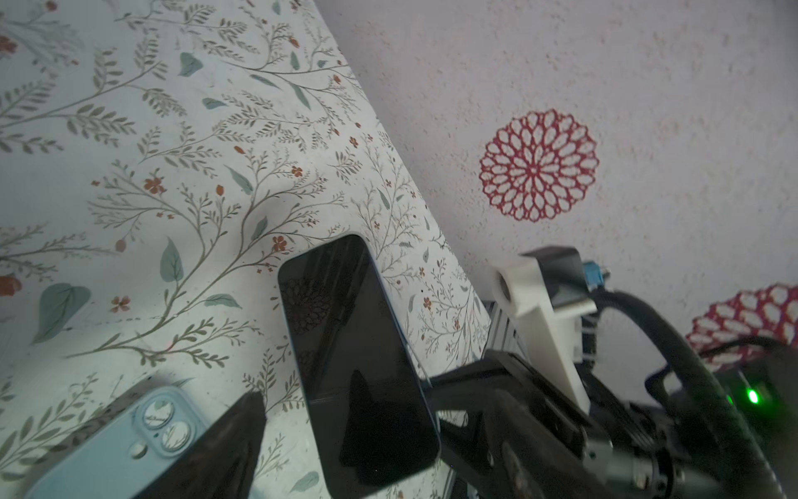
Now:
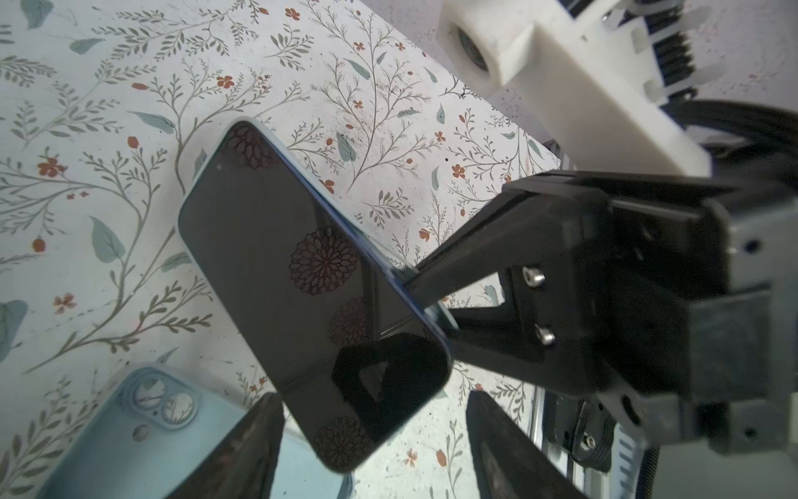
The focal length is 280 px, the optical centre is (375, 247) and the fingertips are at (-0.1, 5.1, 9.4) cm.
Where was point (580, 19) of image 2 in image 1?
[557, 314]
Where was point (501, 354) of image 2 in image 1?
[463, 461]
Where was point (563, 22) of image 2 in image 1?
[549, 310]
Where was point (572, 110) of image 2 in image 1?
[538, 342]
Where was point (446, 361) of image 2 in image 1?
[437, 450]
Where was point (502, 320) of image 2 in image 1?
[465, 439]
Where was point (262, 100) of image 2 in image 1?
[316, 195]
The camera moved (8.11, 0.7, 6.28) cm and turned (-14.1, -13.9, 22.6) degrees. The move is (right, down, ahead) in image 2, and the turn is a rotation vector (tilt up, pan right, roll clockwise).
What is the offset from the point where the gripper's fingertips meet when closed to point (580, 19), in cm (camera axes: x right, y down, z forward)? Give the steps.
Same point in image 1: (557, 314)
Lens distortion: small, but non-square pixels can throw off triangulation
Estimated depth: about 7.7 cm
Right of the camera: about 5.7 cm
Down from the camera: about -5.9 cm
From the fingertips = (right, down, depth) - fingertips = (5.7, -5.9, 7.7) - (-0.1, 5.1, 9.4) = (5.8, -11.0, -1.7) cm
Between the fingers? no
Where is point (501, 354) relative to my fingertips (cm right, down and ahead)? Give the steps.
Same point in image 1: (463, 461)
Lens distortion: small
Corrected for the turn = (463, 461) rotated by (14.1, 13.9, -22.6) degrees = (593, 329)
Parallax in x = 593 - 501 = 92 px
Pixels from centre = 593 - 375 = 218 px
Depth = (focal length * move right - pixels from centre * move ahead) / parallax = (280 * 8.11 - 218 * 6.28) / 92 = (2270.8 - 1369.04) / 92 = 901.76 / 92 = 9.8 cm
Right of the camera: about 4.4 cm
Down from the camera: about 3.5 cm
From the fingertips = (right, down, depth) - fingertips = (4.4, 3.5, 9.8) - (-0.1, 5.1, 9.4) = (4.5, -1.6, 0.4) cm
Between the fingers? maybe
